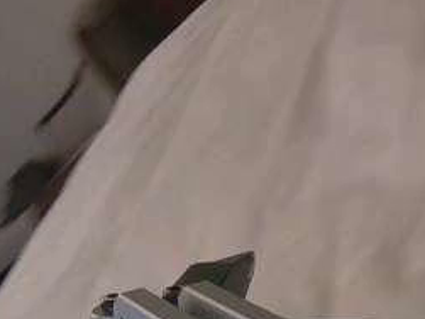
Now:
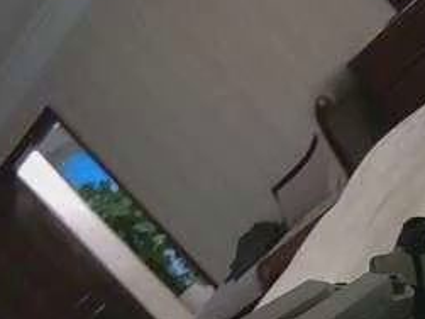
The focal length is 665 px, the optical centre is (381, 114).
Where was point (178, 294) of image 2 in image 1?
out of view
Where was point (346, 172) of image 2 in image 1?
[116, 92]
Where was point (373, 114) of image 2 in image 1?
[140, 34]
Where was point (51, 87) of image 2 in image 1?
out of view
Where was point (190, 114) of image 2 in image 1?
out of view
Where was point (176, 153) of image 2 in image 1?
out of view
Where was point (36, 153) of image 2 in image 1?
out of view
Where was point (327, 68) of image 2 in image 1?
out of view
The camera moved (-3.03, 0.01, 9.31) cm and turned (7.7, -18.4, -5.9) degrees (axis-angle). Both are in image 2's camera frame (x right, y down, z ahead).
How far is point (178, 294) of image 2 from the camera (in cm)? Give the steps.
Match in image 1: out of view, so can't triangulate
Depth by eye ≈ 556.1 cm
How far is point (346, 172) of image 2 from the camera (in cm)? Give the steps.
Match in image 1: (116, 92)
Lens distortion: small
Corrected for the turn = (116, 92) rotated by (-7.7, 18.4, 5.9) degrees = (341, 166)
Parallax in y = 166 - 172 = -6 px, too small to triangulate
Depth by eye ≈ 309.7 cm
